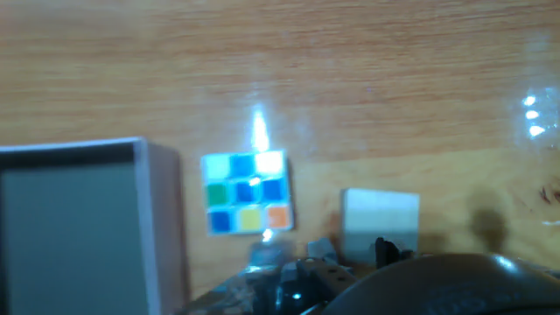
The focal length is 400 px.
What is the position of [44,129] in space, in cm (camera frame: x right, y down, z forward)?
(-20.1, -2.6, 33.0)

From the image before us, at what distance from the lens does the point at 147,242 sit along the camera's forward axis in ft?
0.831

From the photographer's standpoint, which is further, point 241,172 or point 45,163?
point 45,163

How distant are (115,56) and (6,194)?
0.472 ft

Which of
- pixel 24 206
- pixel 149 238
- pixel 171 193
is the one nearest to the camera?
pixel 149 238

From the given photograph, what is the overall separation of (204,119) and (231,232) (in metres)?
0.107

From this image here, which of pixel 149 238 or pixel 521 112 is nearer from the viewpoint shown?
pixel 149 238

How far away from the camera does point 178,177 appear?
32.4cm

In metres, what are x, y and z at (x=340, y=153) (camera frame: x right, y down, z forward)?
(0.045, -0.005, 0.323)

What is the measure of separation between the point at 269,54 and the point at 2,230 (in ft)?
0.852

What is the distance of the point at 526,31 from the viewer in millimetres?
323

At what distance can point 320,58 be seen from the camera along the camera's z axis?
1.072 feet

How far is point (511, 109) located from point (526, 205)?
0.077 meters

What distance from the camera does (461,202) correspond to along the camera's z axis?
0.320 m

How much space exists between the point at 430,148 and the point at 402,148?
2.2 cm

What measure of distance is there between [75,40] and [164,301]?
226 mm

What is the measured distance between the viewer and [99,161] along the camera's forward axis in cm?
32.5

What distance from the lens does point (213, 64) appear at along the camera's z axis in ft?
1.077

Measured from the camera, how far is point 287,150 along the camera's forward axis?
1.063 ft

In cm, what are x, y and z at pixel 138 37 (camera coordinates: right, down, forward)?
(-12.2, -10.2, 33.1)

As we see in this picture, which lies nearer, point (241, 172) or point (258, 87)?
point (241, 172)

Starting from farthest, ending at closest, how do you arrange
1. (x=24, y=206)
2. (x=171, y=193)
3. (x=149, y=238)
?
(x=24, y=206)
(x=171, y=193)
(x=149, y=238)

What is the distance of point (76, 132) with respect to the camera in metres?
0.330
